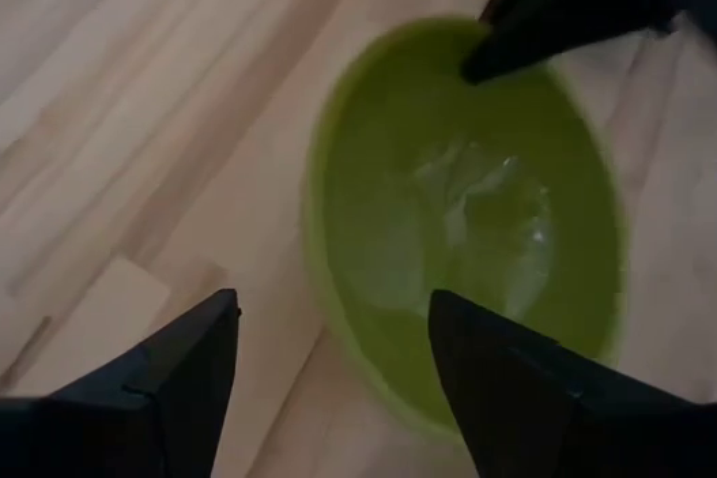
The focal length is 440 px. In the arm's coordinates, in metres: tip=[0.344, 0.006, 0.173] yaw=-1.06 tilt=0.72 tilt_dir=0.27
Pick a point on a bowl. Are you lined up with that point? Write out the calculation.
Bowl: at (464, 219)
Spot straight below the gripper: (263, 364)
Gap right in the image ≈ 0.096 m
Gap up in the image ≈ 0.070 m
Image right, in the arm's axes = (cos(yaw), sin(yaw)) = (cos(-1.06), sin(-1.06)) = (0.489, -0.872)
Image up, in the arm's axes = (-sin(yaw), cos(yaw)) = (0.872, 0.489)
Move = gap right × image right + gap up × image up = 0.096 × (0.489, -0.872) + 0.070 × (0.872, 0.489) = (0.108, -0.049) m
Target = tip + move = (0.344, 0.006) + (0.108, -0.049) = (0.452, -0.043) m
Length of the move = √(0.108² + (-0.049)²) = 0.119 m
Lined up (within 0.02 m)? 0.119 ≥ 0.02, so no
